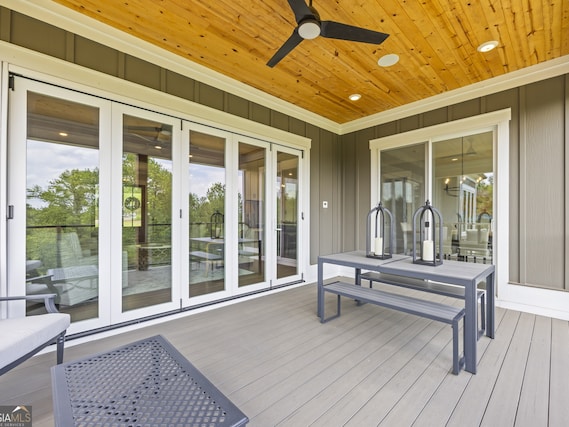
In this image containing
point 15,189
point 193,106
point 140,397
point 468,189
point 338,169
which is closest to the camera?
point 140,397

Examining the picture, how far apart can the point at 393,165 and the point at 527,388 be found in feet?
12.1

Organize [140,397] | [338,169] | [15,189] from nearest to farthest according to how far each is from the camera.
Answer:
[140,397] → [15,189] → [338,169]

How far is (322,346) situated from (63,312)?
245 cm

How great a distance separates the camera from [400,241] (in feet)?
15.9

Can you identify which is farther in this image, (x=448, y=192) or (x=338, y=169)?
(x=338, y=169)

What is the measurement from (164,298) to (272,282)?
163 centimetres

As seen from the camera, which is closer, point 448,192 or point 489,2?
point 489,2

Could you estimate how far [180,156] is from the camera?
3217 mm

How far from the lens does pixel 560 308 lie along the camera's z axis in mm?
3069

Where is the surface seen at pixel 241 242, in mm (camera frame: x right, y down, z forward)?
(-615, 417, 3872)

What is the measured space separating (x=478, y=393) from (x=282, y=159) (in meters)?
3.67

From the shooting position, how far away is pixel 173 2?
7.64ft

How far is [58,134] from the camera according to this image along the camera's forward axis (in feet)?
8.22

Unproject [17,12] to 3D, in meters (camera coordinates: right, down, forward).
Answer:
(-2.23, -1.68, 2.28)

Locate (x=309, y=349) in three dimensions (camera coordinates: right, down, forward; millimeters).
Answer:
(226, 1219, 2403)

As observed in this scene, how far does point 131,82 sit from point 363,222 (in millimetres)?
4160

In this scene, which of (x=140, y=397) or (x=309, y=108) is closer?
(x=140, y=397)

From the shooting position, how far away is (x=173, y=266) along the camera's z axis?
3.15m

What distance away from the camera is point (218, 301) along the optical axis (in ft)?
11.6

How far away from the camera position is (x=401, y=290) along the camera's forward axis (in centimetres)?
413

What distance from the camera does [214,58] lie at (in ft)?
10.4

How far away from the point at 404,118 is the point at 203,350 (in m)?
4.51
